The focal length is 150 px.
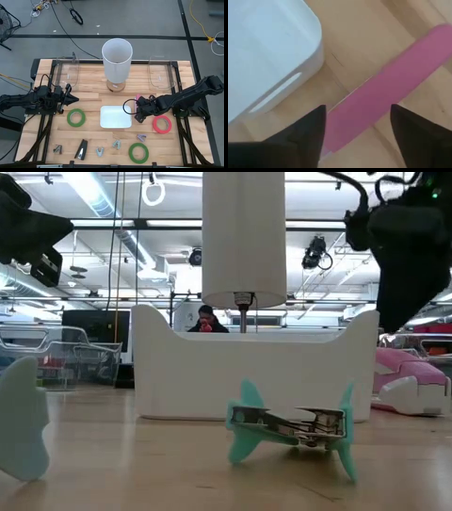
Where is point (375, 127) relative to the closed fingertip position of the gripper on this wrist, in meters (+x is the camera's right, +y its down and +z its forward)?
(0.030, 0.035, 0.079)

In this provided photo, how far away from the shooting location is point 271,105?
0.175 m

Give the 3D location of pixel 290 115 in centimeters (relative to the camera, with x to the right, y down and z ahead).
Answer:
(-6.2, 4.1, 19.4)

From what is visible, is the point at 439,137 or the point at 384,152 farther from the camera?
the point at 384,152

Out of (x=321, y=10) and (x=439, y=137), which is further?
(x=321, y=10)

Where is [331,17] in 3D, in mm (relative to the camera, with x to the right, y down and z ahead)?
(-11, -88, 202)

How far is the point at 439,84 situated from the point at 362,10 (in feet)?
0.456

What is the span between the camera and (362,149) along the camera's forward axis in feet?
0.611

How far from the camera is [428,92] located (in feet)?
0.618

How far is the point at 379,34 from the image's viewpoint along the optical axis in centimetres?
19.7

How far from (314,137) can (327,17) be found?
0.171 m

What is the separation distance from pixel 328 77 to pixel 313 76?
0.063 feet

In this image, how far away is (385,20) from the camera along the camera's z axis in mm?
198

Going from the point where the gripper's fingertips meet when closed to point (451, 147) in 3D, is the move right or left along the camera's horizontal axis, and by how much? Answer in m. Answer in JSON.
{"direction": "right", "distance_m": 0.026}

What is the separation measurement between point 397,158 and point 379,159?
0.022 meters

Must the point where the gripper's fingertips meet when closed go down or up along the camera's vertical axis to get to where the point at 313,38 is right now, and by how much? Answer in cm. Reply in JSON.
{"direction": "up", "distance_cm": 5.5}

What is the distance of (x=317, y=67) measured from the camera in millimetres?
183

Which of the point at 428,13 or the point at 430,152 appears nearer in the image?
the point at 430,152

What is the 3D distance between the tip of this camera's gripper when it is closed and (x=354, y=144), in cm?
9.7

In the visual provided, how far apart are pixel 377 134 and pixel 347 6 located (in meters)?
0.172

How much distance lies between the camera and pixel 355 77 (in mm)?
194

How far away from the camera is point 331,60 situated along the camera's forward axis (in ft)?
0.647

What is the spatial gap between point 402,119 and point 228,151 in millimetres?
80

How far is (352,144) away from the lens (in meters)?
0.188

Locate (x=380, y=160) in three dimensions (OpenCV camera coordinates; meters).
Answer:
(0.051, 0.094, 0.184)
